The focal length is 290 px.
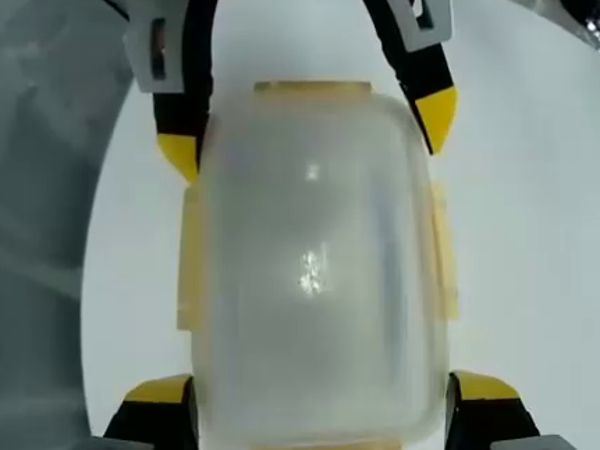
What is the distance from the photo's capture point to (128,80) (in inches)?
9.58

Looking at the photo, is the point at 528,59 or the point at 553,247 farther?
the point at 528,59

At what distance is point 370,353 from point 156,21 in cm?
17.4

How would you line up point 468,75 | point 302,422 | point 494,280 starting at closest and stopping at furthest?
point 302,422, point 494,280, point 468,75

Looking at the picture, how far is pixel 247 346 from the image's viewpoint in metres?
0.13

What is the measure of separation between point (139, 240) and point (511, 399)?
231 mm

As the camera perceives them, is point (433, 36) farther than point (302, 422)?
No

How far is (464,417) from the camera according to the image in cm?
6.5

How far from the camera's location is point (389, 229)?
14.6 centimetres

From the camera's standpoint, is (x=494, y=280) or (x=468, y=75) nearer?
(x=494, y=280)

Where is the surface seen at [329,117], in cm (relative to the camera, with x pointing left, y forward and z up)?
(-1.6, 15.7, 6.0)

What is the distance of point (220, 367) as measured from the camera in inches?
4.97

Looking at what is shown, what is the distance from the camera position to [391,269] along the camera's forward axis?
0.14m

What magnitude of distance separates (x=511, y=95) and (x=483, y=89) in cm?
4.3

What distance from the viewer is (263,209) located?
14.9 centimetres

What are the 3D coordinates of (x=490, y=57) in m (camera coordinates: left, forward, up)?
(-0.226, 0.260, 0.208)

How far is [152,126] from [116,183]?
0.06 m

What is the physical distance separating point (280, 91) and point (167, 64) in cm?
6.8

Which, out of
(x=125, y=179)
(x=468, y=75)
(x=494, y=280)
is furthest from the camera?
(x=468, y=75)

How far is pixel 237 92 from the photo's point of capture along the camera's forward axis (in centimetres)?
23.2

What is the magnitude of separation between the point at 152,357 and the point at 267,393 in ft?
0.33

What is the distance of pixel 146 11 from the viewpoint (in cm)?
8.2

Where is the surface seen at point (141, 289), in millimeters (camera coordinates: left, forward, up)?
(113, 184, -44)
